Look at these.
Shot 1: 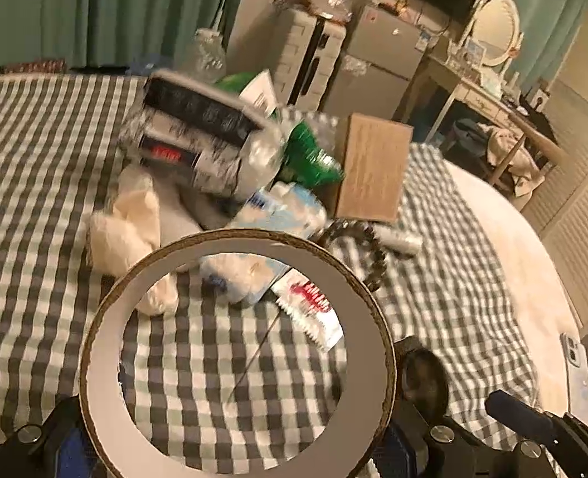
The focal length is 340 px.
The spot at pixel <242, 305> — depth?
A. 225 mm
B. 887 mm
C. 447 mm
A.
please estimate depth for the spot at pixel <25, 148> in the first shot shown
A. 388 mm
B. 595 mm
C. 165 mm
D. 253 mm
D.
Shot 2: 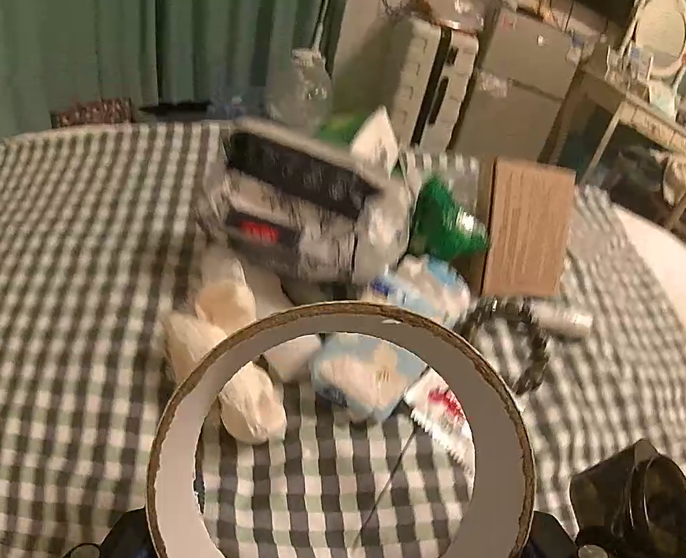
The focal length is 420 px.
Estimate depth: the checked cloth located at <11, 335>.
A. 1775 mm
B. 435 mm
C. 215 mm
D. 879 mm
C.
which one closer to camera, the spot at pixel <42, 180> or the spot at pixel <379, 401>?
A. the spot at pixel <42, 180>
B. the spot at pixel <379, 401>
B.
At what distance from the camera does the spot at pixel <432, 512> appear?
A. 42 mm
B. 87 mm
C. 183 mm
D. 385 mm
C.
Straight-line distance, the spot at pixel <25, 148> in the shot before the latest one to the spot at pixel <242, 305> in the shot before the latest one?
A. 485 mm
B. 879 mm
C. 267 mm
C.
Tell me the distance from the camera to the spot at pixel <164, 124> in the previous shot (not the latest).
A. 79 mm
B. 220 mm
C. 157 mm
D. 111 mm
B.
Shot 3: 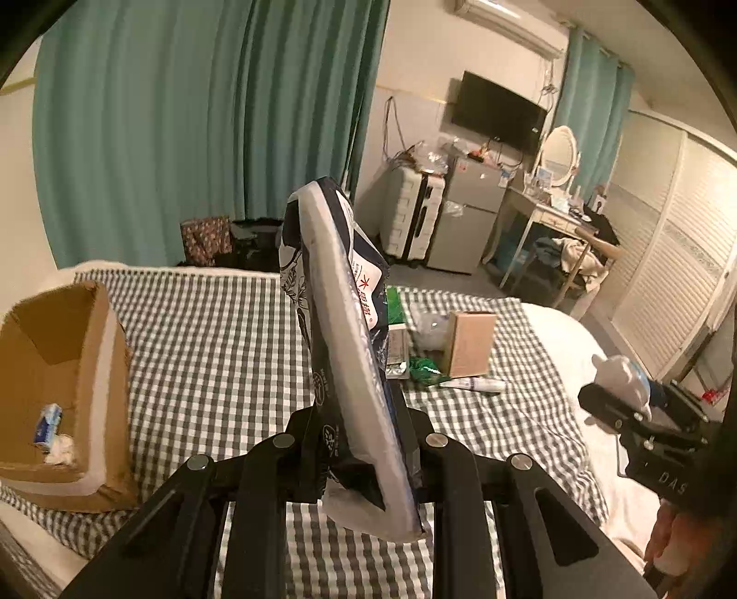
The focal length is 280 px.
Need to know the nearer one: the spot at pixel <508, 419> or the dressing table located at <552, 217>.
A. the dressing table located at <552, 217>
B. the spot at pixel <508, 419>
B.
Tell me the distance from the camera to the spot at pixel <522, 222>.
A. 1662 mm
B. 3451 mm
A.
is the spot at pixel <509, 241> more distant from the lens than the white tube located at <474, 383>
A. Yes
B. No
A.
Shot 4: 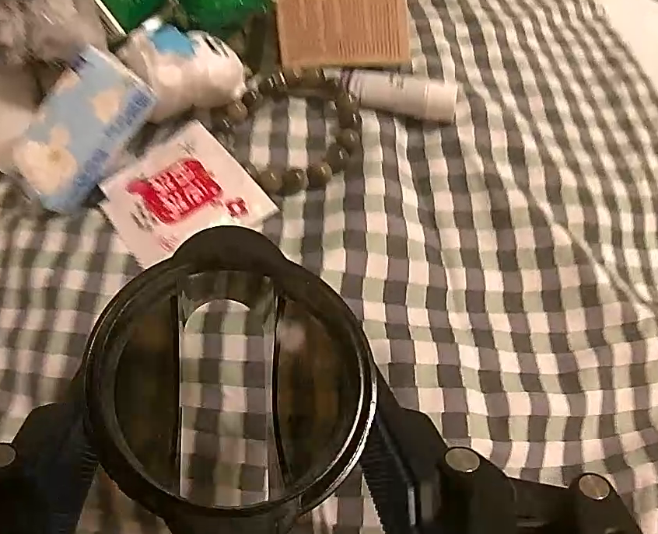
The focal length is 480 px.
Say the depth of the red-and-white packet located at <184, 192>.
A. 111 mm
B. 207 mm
B.
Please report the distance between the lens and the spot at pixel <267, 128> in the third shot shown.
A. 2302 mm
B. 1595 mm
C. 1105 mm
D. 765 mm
B.
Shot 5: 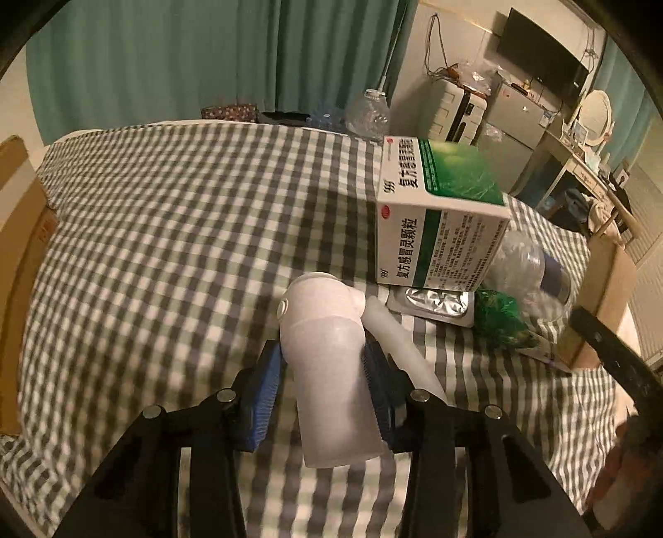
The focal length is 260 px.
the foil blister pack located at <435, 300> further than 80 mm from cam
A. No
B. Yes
B.
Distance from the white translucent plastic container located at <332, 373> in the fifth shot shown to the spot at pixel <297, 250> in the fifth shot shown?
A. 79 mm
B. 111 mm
B.
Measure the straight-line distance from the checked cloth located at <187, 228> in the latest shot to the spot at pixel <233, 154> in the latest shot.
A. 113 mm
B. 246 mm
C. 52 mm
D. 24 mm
A.
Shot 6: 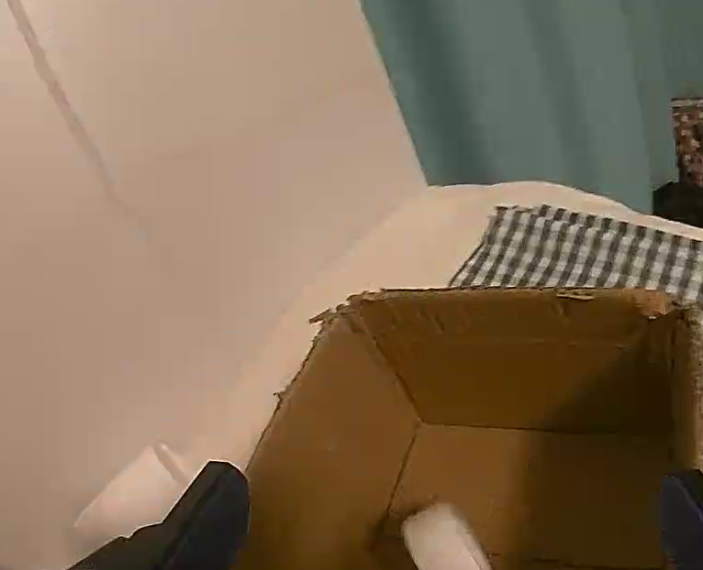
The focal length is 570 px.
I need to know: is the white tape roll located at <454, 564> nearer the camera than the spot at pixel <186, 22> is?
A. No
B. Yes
B.
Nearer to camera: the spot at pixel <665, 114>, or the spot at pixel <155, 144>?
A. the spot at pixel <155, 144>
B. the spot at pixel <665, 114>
A.
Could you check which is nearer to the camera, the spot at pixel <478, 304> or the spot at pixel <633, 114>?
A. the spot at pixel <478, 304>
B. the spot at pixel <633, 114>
A.
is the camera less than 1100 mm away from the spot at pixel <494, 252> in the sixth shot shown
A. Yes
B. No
A.
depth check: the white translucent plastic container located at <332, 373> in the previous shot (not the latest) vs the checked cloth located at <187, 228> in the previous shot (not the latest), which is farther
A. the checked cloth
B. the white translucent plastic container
A.
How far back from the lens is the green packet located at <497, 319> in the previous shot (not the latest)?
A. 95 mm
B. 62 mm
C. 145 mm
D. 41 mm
C.
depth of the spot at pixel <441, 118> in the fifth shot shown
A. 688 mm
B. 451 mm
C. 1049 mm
C.
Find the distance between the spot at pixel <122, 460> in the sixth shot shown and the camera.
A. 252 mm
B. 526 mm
B.
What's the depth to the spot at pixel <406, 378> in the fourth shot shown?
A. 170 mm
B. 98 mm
A.
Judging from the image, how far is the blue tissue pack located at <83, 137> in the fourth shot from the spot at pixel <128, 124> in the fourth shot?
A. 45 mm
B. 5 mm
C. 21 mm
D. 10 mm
C.
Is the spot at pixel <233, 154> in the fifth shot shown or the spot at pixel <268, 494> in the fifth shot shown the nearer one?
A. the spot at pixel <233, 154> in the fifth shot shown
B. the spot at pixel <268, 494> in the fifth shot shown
B.
